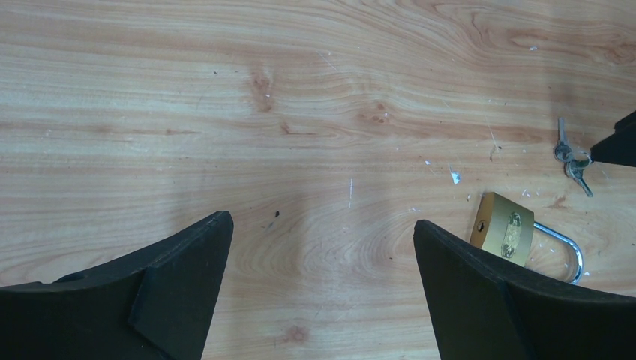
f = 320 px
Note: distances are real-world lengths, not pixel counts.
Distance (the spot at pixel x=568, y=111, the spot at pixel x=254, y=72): 0.30m.
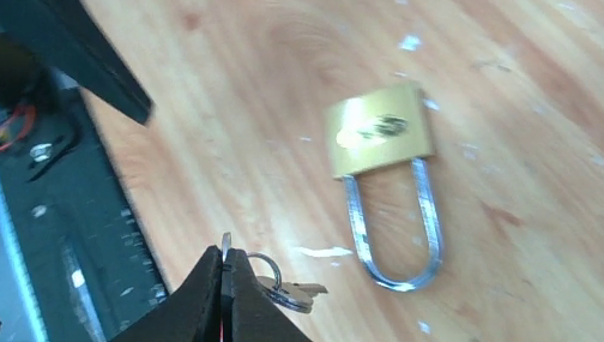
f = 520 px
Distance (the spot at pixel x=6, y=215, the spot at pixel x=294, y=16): 0.31m.
